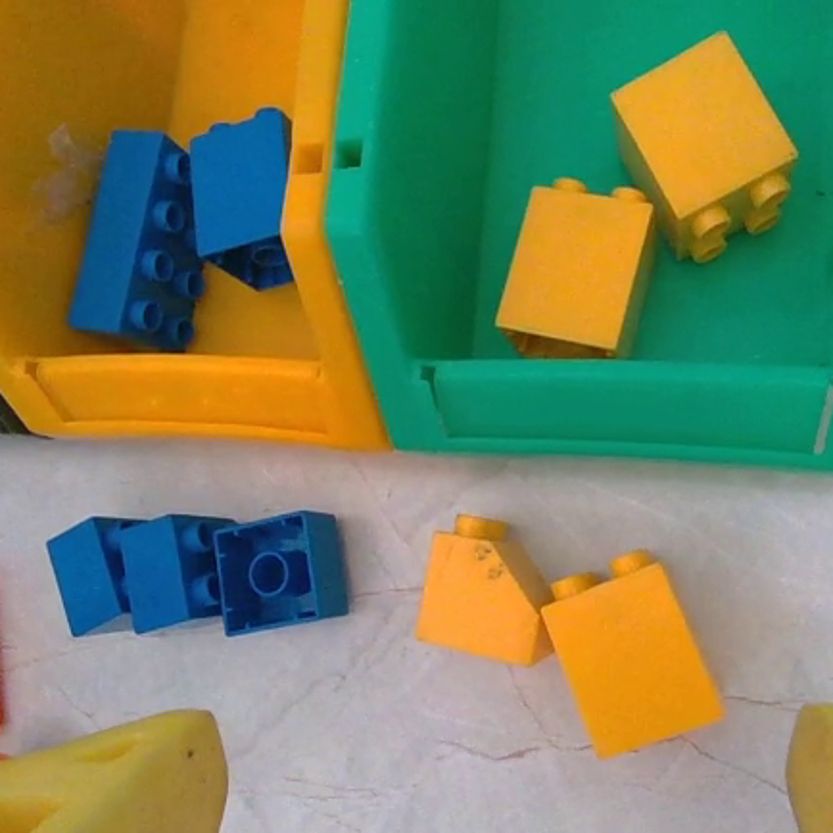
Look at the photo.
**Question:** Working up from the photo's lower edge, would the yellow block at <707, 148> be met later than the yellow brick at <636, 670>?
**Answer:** Yes.

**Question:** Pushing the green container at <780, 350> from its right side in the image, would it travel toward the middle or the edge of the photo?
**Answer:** The middle.

